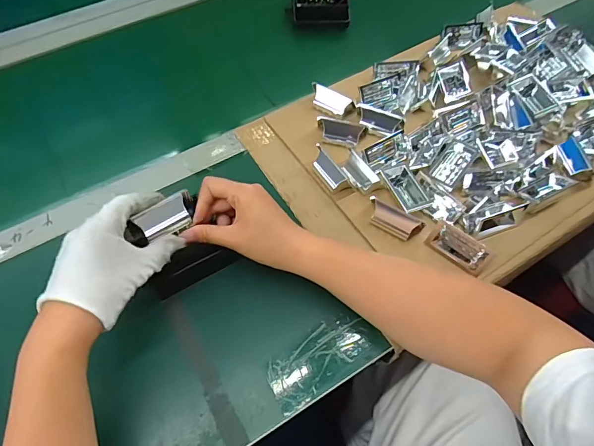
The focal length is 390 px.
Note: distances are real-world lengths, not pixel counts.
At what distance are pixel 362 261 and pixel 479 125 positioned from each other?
28.4 cm

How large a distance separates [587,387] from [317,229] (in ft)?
0.899

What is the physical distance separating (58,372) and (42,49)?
1.971 feet

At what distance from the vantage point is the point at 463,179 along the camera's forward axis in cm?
47.8

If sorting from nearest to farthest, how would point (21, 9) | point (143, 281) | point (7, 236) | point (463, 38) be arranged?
point (143, 281) < point (7, 236) < point (463, 38) < point (21, 9)

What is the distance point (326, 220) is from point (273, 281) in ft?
0.327

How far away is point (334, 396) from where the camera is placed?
0.906m

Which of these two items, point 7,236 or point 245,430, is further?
point 7,236

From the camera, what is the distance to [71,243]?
31.2 centimetres

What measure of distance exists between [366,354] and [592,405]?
0.177 m

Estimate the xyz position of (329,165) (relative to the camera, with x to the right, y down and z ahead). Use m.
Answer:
(0.039, -0.069, 0.481)

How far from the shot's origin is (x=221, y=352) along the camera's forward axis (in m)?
0.388

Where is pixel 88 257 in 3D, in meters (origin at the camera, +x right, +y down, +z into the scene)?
(-0.166, 0.027, 0.307)

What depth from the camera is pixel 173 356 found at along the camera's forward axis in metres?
0.383

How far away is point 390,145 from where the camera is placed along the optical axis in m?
0.514

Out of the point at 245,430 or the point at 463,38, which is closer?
the point at 245,430

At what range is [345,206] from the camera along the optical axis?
1.542 feet

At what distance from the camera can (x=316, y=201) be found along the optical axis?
477mm

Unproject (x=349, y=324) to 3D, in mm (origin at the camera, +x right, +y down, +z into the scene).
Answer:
(53, 103, 405)

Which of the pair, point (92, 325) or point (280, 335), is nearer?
point (92, 325)

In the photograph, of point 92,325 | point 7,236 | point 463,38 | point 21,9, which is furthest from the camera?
point 21,9

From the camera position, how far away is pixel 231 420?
359mm

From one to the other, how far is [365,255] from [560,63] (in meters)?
0.453
